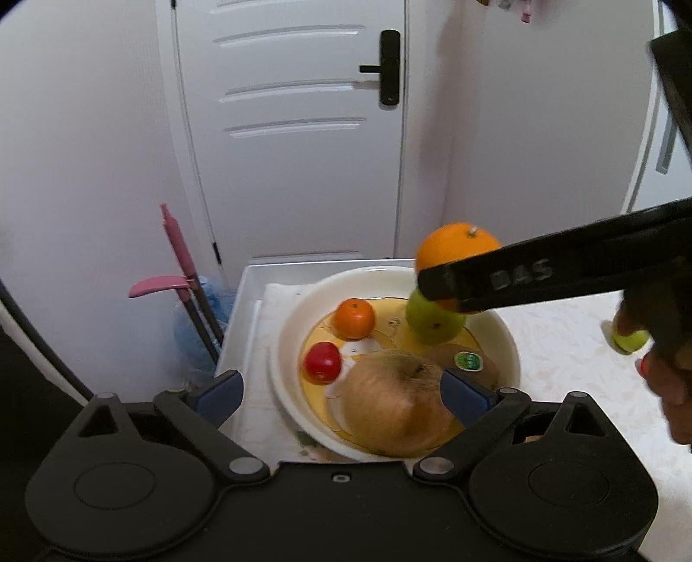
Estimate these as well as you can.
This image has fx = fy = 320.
What's the spatial distance between the green apple seen at (433, 322) and the small tangerine seen at (354, 318)? [inches] Leave out the unit. Answer: 2.6
I'm curious how wide the small tangerine seen at (354, 318) is. [inches] Leave out the unit. Answer: 1.5
From the camera's point of view, which is nearer: the large russet apple seen at (396, 404) or the white bench seen at (558, 333)? Answer: large russet apple
